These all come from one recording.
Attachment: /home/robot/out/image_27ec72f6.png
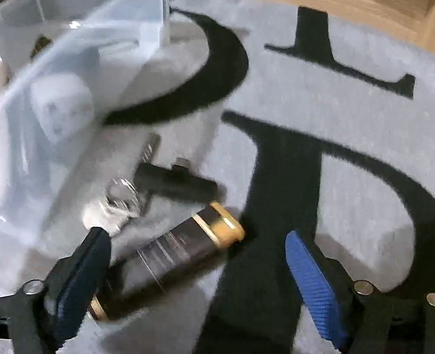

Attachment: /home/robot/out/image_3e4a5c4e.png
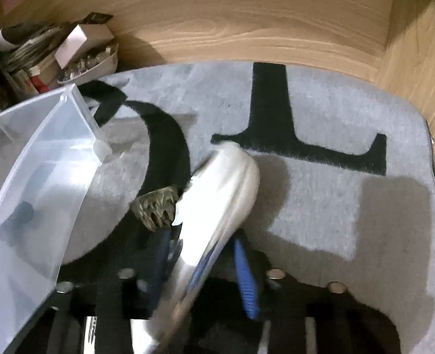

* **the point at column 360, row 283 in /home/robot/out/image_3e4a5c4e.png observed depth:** 10 centimeters
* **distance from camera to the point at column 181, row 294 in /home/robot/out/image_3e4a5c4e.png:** 9 centimeters
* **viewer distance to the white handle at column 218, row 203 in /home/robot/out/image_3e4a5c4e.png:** 11 centimeters
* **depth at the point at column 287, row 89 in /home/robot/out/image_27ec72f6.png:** 20 centimeters
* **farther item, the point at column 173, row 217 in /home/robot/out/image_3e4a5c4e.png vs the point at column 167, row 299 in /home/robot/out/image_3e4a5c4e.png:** the point at column 173, row 217 in /home/robot/out/image_3e4a5c4e.png
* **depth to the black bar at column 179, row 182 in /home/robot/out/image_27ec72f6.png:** 14 centimeters
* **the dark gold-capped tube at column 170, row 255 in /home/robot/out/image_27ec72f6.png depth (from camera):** 11 centimeters
